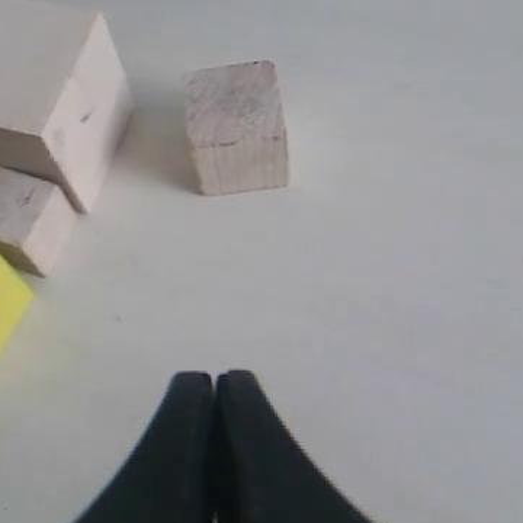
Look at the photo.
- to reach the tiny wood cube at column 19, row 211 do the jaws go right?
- nope
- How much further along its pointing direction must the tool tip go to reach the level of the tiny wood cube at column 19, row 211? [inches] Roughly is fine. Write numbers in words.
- ten inches
